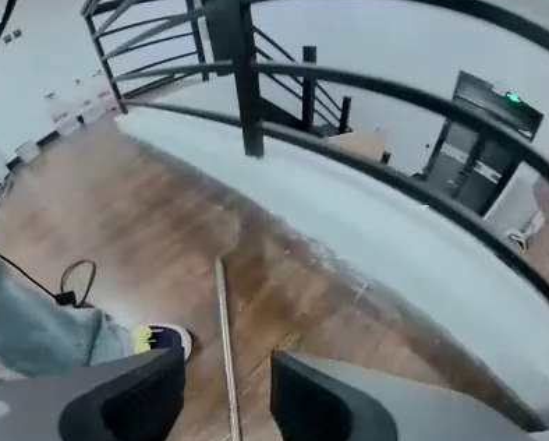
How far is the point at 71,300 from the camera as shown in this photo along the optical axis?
384 mm

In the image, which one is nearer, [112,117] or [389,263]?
[389,263]

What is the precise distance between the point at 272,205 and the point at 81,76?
189.7 centimetres

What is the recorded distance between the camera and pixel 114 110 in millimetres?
1411

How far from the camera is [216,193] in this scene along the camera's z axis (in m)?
0.72

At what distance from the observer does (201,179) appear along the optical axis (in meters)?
0.77

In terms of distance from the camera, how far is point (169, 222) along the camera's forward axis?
61.4 centimetres

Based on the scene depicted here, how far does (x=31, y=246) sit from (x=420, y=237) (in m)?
1.31

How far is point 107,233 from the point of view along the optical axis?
564 millimetres

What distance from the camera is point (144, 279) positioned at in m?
0.47

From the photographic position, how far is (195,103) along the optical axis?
139.5cm

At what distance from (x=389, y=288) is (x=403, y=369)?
20.0 centimetres

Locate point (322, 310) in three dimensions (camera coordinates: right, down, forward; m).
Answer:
(0.119, 0.208, 0.476)

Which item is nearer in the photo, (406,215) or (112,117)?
(406,215)

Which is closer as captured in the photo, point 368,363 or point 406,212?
point 368,363

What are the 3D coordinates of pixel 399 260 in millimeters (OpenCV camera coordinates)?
(302, 87, 486)

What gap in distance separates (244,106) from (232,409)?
0.74m

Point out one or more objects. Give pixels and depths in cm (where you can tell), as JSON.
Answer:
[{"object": "broom", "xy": [233, 415], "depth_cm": 29.6}, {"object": "shoe", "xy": [170, 342]}, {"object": "railing", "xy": [233, 39]}]
